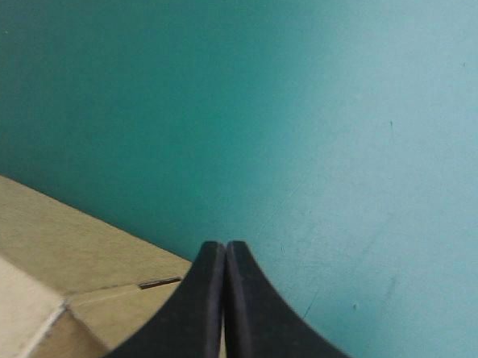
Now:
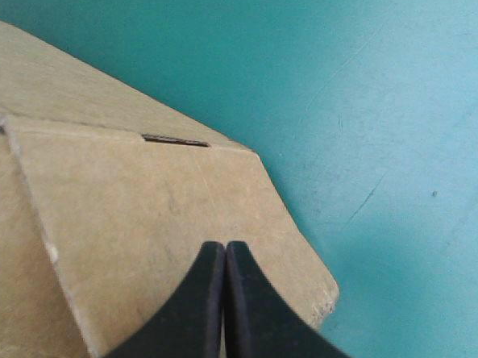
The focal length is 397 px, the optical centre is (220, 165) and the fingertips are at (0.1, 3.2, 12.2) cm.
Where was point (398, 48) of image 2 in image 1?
[319, 193]
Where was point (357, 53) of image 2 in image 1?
[290, 195]
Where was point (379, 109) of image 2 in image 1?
[309, 238]
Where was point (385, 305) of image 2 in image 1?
out of view
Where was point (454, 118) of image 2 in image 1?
[363, 246]
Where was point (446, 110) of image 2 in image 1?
[357, 240]
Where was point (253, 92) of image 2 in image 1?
[214, 223]
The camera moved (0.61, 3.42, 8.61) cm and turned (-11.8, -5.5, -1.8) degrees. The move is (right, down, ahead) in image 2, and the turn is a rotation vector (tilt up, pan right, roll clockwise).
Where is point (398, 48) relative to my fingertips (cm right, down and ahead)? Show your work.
In image 1: (319, 193)
Lens distortion: small
With the camera's turn undone = (319, 193) rotated by (11.8, 5.5, 1.8) degrees = (362, 114)
Disparity in y = 114 - 48 = 66 px
Pixels from centre = 114 - 165 = -51 px
Depth = (focal length × move down - pixels from centre × move ahead) / disparity = (397 × 3.42 - (-51) × 8.61) / 66 = (1357.74 - (-439.11)) / 66 = 1796.85 / 66 = 27.2 cm
Right of the camera ≈ 12.1 cm
Down from the camera ≈ -7.9 cm
Offset = (right, down, depth) - fingertips = (12.1, -7.9, 27.2) - (0.1, 3.2, 12.2) = (12.0, -11.1, 15.0) cm
Would closing now pinch that exact spot? no
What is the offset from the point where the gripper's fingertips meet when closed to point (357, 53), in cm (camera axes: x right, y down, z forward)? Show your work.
In image 1: (290, 195)
Lens distortion: small
With the camera's turn undone = (290, 195) rotated by (11.8, 5.5, 1.8) degrees = (331, 115)
Disparity in y = 115 - 53 = 62 px
Pixels from centre = 115 - 165 = -50 px
Depth = (focal length × move down - pixels from centre × move ahead) / disparity = (397 × 3.42 - (-50) × 8.61) / 62 = (1357.74 - (-430.5)) / 62 = 1788.24 / 62 = 28.8 cm
Right of the camera ≈ 9.9 cm
Down from the camera ≈ -8.0 cm
Offset = (right, down, depth) - fingertips = (9.9, -8.0, 28.8) - (0.1, 3.2, 12.2) = (9.8, -11.2, 16.6) cm
Would closing now pinch that exact spot? no
